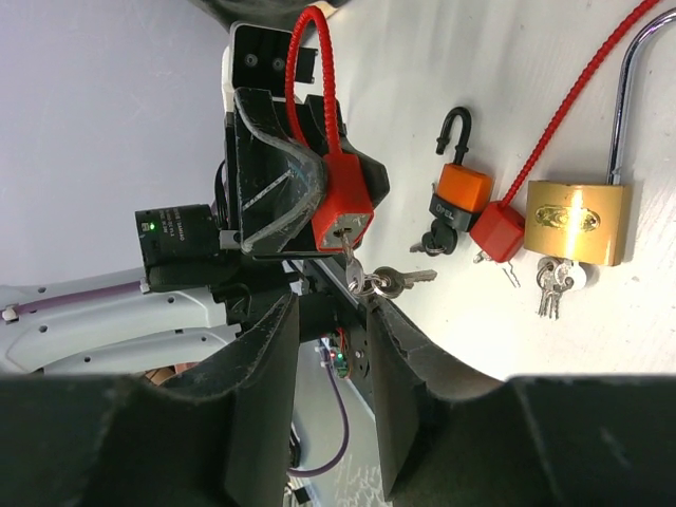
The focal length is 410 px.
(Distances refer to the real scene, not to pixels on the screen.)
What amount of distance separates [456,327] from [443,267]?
0.178 feet

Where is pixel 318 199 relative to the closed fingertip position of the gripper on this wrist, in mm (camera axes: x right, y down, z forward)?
(-6, -39, 16)

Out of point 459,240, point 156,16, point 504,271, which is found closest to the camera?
point 504,271

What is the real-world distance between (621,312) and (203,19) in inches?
24.81

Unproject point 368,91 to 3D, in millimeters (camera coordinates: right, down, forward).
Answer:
(32, -171, 429)

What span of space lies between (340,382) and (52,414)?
0.586 metres

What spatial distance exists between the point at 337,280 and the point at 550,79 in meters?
0.354

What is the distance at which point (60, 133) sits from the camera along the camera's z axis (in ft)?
1.909

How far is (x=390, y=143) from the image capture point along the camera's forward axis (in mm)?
407

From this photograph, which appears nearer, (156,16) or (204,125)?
(156,16)

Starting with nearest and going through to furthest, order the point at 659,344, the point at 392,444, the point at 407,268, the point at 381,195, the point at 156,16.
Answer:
the point at 392,444, the point at 381,195, the point at 659,344, the point at 407,268, the point at 156,16

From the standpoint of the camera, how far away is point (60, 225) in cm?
64.2

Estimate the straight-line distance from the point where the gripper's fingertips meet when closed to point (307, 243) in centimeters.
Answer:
9.0

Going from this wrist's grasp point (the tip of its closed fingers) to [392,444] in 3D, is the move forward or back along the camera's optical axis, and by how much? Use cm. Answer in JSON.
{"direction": "back", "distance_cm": 6.6}

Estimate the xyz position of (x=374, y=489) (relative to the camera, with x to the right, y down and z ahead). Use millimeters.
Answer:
(49, 311, 543)

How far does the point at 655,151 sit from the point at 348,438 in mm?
476

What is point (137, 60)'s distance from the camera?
22.90 inches

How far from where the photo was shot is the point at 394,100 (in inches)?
15.42

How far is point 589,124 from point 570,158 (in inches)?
0.86

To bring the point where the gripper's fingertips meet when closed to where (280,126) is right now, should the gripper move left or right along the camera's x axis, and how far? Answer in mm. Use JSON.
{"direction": "left", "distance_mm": 30}

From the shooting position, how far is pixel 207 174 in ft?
2.326

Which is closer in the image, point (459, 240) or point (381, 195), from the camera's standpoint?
point (381, 195)

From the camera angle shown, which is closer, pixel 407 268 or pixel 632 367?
pixel 632 367

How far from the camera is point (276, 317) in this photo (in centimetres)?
11.6

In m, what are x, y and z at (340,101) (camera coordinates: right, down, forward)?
(0.003, -0.179, 0.481)

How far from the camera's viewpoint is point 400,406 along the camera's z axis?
7.4cm

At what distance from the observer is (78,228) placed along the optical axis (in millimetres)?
656
